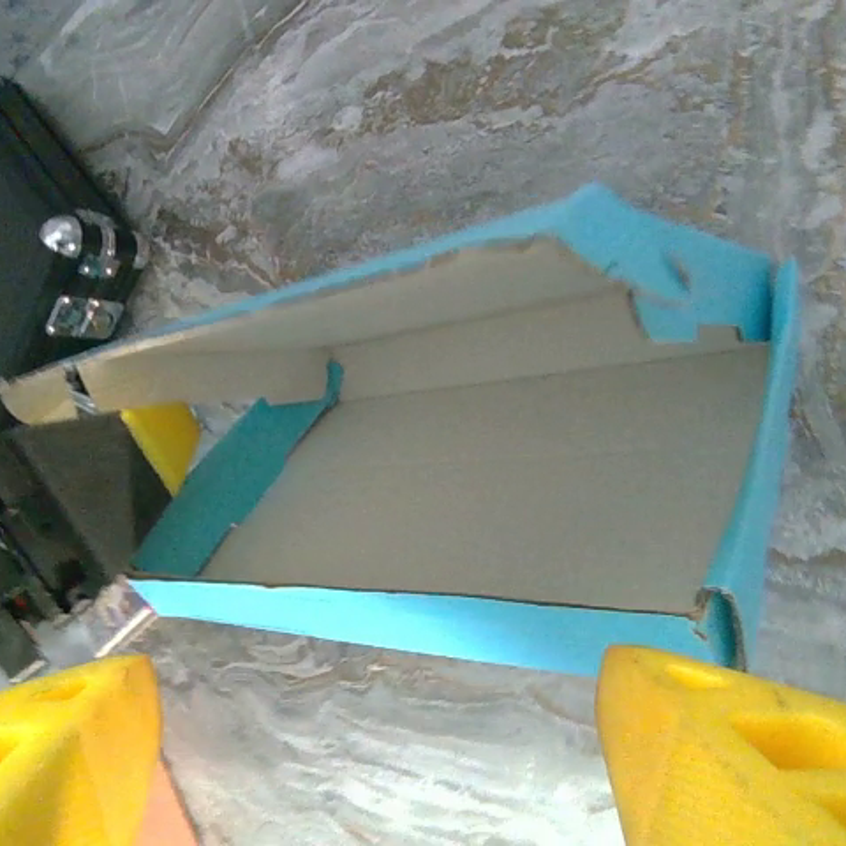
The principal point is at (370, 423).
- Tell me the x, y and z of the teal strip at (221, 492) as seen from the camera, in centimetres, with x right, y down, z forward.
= -5.4, 2.5, 25.1
